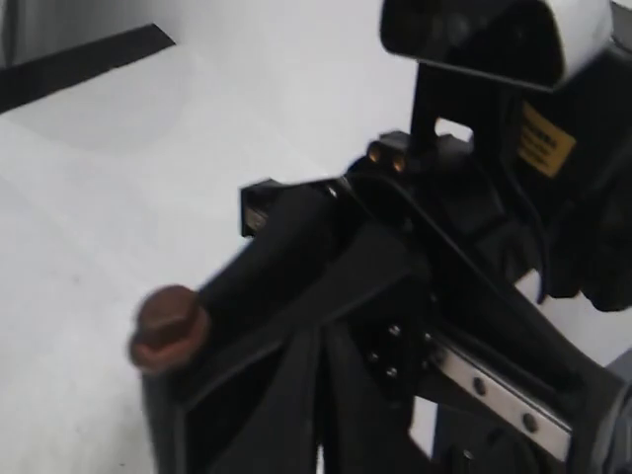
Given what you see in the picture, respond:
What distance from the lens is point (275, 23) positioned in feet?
1.769

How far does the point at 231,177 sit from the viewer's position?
0.530 meters

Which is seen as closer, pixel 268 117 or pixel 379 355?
pixel 379 355

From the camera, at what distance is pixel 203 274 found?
0.438 metres

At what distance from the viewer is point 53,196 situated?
0.410m

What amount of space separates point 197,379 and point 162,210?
356 mm

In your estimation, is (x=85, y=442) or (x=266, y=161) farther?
(x=266, y=161)

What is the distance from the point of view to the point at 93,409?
0.330 meters

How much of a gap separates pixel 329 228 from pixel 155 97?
17.70 inches

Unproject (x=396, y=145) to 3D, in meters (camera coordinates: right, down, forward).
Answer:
(0.028, -0.025, 0.173)

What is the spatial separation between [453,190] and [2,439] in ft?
0.989

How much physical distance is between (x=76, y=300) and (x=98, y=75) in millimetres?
281

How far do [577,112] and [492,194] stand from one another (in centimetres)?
3.8

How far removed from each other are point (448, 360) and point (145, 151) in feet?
1.376

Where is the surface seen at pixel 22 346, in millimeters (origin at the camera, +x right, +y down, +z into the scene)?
(-197, 87, 329)

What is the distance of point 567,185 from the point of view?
16.8 centimetres

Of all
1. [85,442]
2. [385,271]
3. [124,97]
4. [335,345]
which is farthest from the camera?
[124,97]

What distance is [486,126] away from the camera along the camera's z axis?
163 mm

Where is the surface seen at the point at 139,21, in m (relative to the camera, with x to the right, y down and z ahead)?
(-0.227, -0.250, 0.631)

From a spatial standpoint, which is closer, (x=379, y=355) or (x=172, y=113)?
(x=379, y=355)

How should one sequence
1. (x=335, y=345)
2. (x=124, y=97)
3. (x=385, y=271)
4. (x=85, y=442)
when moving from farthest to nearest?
1. (x=124, y=97)
2. (x=85, y=442)
3. (x=385, y=271)
4. (x=335, y=345)

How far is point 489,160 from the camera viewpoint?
17.0 centimetres

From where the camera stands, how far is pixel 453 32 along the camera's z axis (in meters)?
0.135
